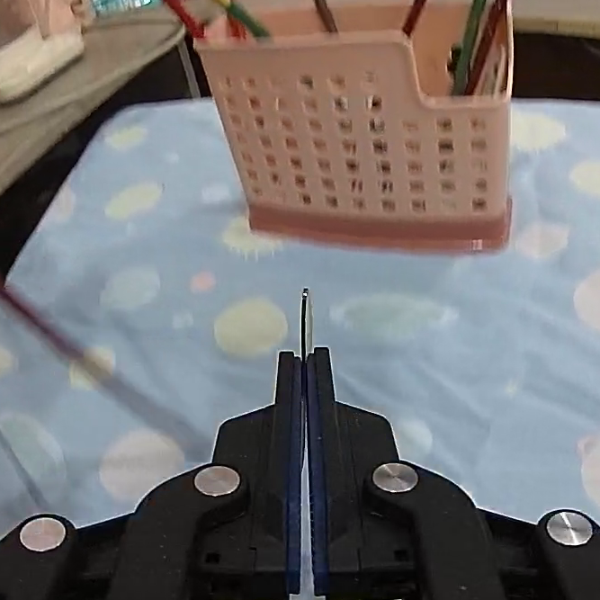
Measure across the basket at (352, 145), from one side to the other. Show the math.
Real span ≈ 15.7 cm
Opposite edges: (354, 4), (354, 245)
Apparent span = 245 - 4 = 241 px
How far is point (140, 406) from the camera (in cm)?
30.0
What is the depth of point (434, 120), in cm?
29.6
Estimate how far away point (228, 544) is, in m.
0.068
